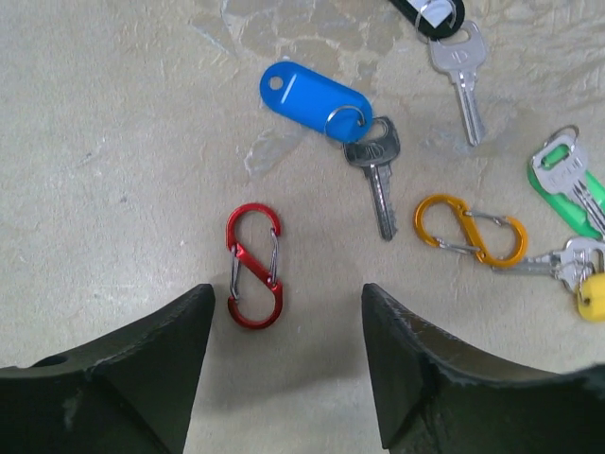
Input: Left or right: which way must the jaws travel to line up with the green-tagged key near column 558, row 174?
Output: Should be right.
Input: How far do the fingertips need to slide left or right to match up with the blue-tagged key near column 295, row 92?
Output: I'd say 0.4 centimetres right.
